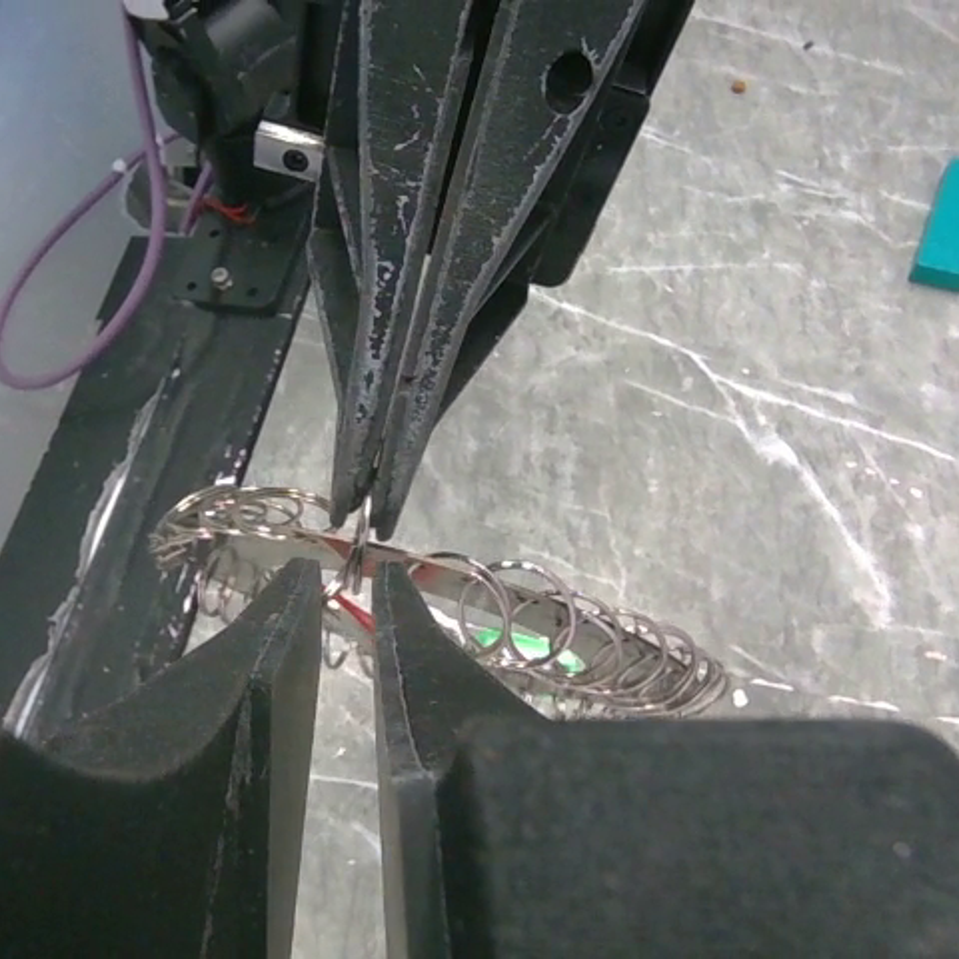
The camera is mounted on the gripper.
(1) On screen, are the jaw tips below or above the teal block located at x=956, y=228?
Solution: Below.
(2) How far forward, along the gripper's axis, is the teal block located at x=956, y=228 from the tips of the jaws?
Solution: Around 29.5 centimetres.
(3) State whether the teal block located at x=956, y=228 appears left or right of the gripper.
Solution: Right.
